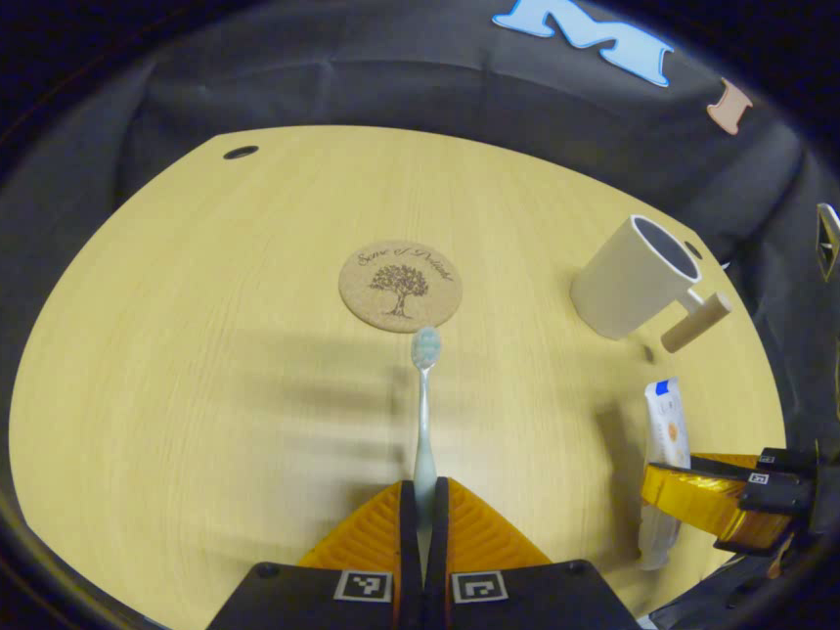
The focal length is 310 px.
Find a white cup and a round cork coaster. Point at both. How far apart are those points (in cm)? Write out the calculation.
White cup: pixel (640, 275), depth ≈ 21.2 cm
Round cork coaster: pixel (400, 287), depth ≈ 24.7 cm
Offset in the image plane ≈ 20.2 cm
Depth offset = 24.7 − 21.2 = 3.5 cm
Total distance = √(offset in the image plane² + depth offset²) = √(20.2² + 3.5²) = 20.5 cm
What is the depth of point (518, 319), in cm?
25.6
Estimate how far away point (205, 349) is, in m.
0.18
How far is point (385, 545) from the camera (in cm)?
8.6
